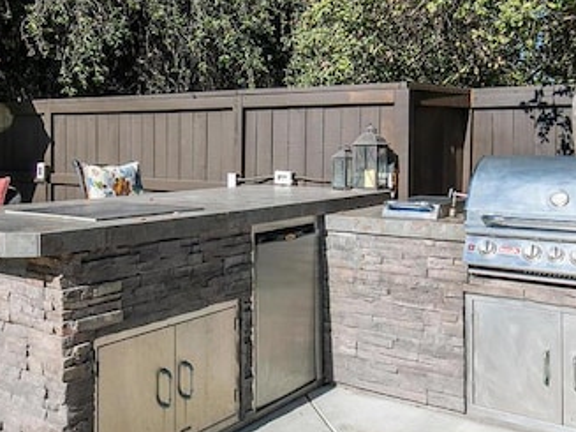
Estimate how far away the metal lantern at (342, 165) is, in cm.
455.5
